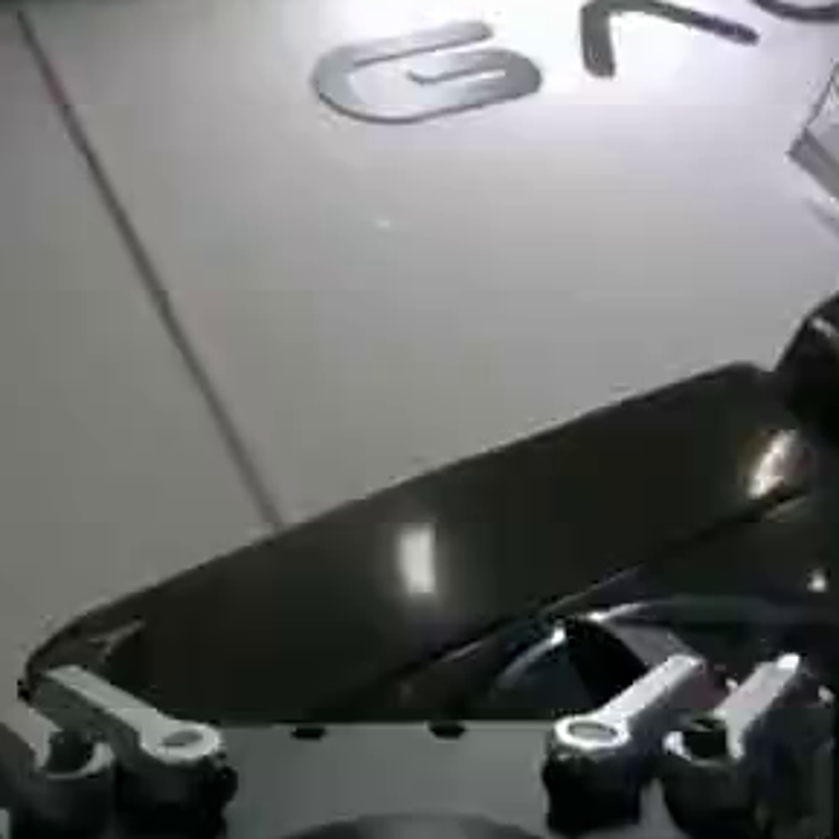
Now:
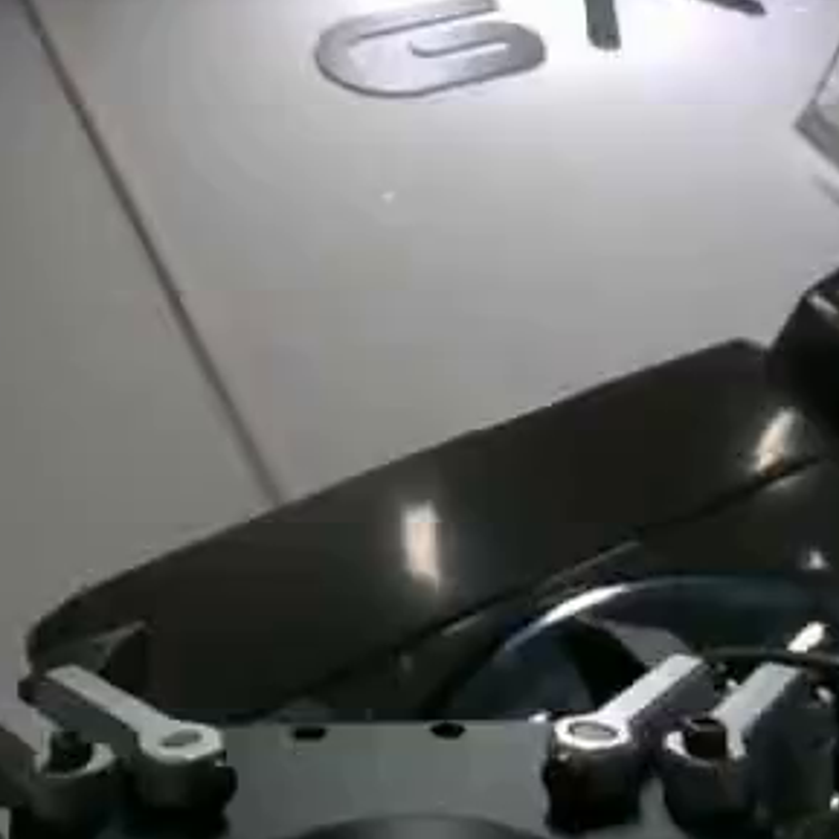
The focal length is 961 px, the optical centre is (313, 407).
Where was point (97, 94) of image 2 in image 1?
[96, 119]
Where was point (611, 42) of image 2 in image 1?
[606, 69]
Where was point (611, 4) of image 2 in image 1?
[606, 32]
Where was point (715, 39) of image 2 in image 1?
[709, 66]
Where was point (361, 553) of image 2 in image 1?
[359, 573]
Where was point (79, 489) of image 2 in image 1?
[76, 513]
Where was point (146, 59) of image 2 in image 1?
[145, 85]
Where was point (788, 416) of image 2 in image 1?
[790, 440]
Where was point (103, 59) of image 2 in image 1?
[101, 84]
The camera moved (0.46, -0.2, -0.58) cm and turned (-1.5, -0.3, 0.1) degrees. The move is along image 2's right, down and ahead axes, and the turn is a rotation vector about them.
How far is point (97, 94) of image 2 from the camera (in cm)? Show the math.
In image 1: (96, 119)
Lens distortion: small
With the camera's turn undone = (96, 119) rotated by (1.5, 0.3, -0.1) degrees = (99, 92)
Shift in x = 99 - 97 = 2 px, too small to triangulate
Depth by eye ~ 217.5 cm
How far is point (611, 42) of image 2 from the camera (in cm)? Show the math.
In image 1: (606, 69)
Lens distortion: small
With the camera's turn undone = (606, 69) rotated by (1.5, 0.3, -0.1) degrees = (614, 39)
Shift in x = 614 - 611 = 3 px, too small to triangulate
Depth by eye ~ 240.1 cm
